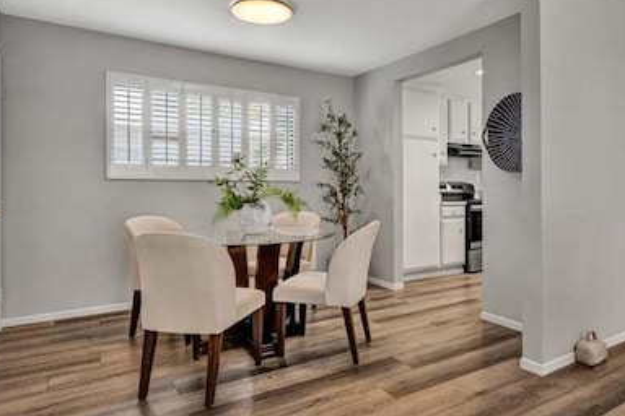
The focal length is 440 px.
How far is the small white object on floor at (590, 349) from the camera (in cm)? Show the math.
Endpoints: (590, 330), (590, 367)
Physical span: about 22.9 cm
Span in the image = 367 - 330 = 37 px
Depth = focal length * physical span / span in the image = 440 * 22.9 / 37 = 272.3 cm
